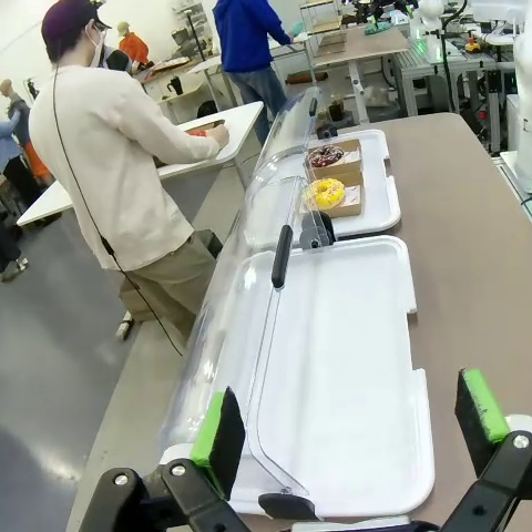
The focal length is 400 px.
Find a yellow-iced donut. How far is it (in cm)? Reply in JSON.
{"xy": [325, 193], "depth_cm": 82.6}
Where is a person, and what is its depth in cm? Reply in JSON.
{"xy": [123, 167], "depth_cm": 88.7}
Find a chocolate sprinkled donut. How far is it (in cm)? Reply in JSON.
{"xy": [325, 157], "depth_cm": 94.0}
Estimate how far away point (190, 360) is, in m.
0.40
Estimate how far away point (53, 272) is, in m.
2.87
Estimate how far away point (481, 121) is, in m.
2.50
